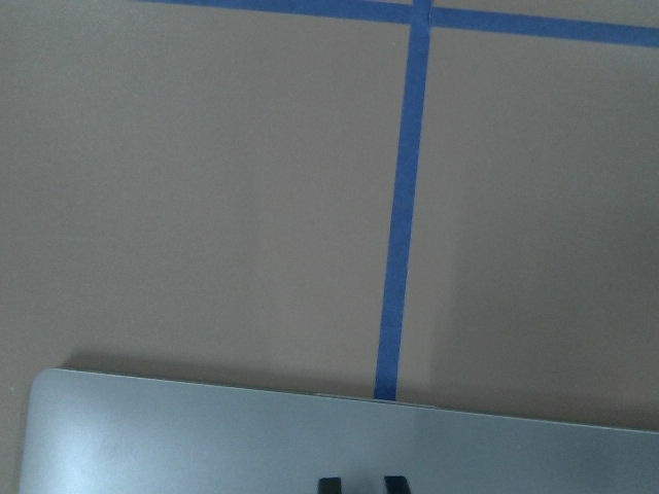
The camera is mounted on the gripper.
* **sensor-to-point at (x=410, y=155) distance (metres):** 0.229
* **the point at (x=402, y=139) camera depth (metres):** 0.229
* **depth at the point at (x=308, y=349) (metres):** 0.224
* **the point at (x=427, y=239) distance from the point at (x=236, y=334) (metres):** 0.101
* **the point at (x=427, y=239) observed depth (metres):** 0.226
